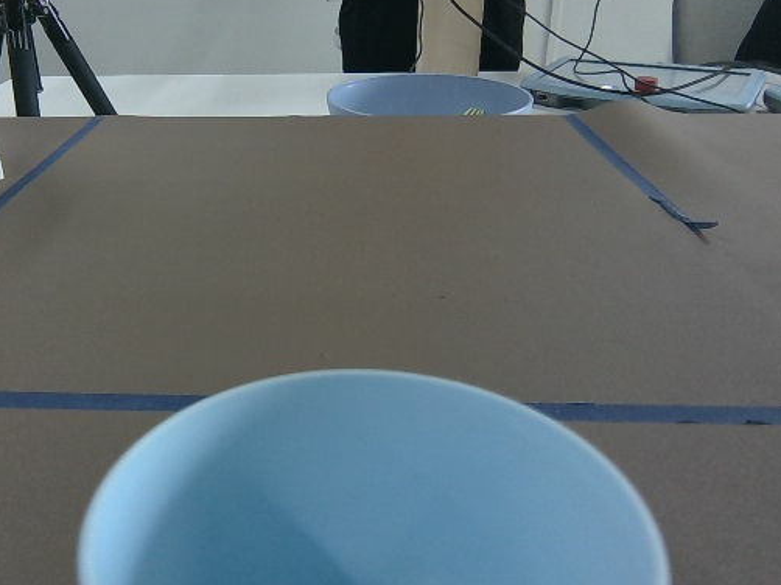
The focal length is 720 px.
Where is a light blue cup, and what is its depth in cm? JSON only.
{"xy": [196, 534], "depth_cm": 17.4}
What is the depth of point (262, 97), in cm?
111.6
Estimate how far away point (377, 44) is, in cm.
136.8
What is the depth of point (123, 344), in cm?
30.2
